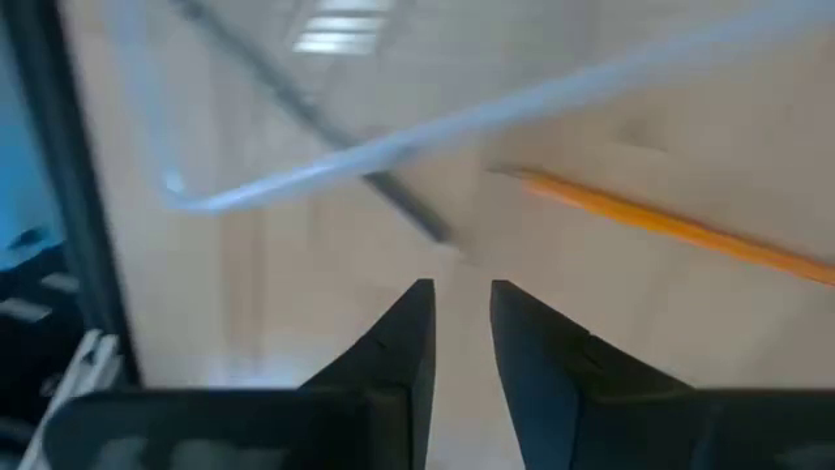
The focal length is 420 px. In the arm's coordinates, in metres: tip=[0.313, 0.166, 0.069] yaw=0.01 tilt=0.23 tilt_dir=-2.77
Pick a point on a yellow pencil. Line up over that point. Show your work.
Yellow pencil: pixel (549, 184)
Spot straight below the gripper: (482, 206)
Error right in the image ~ 0.026 m
Error up in the image ~ 0.011 m
Image right, in the arm's axes = (cos(yaw), sin(yaw)) = (cos(0.01), sin(0.01)) = (1.000, 0.010)
Image up, in the arm's axes = (-sin(yaw), cos(yaw)) = (-0.010, 1.000)
Move = error right * image right + error up * image up = 0.026 * (1.000, 0.010) + 0.011 * (-0.010, 1.000) = (0.026, 0.011) m
New position = tip + move = (0.313, 0.166) + (0.026, 0.011) = (0.339, 0.177) m
Length of the move = sqrt(0.026**2 + 0.011**2) = 0.028 m
Already lined up (within 0.02 m)? 0.028 >= 0.02, so no
